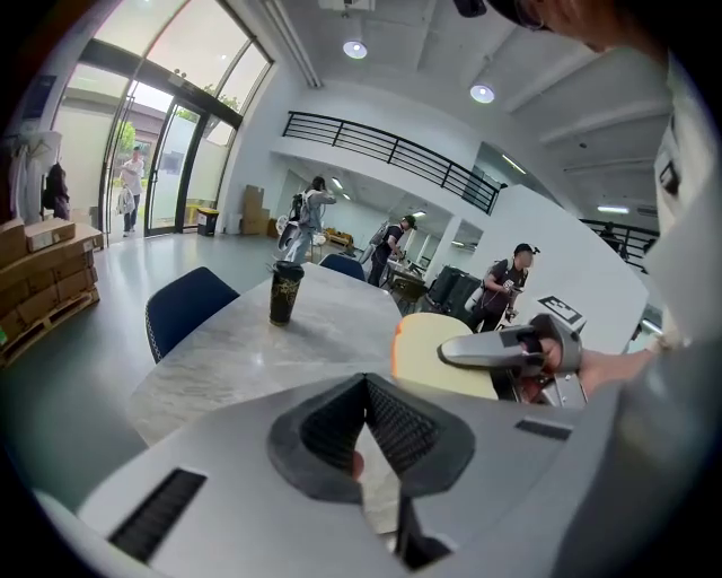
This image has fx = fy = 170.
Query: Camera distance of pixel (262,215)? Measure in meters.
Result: 4.32
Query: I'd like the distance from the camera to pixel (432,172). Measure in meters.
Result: 3.76
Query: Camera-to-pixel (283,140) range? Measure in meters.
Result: 3.61
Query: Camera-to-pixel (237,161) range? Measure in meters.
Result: 2.85
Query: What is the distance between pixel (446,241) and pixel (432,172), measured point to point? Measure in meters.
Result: 1.89
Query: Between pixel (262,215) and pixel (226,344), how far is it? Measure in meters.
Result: 5.26
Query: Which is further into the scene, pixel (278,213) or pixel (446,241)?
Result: pixel (278,213)
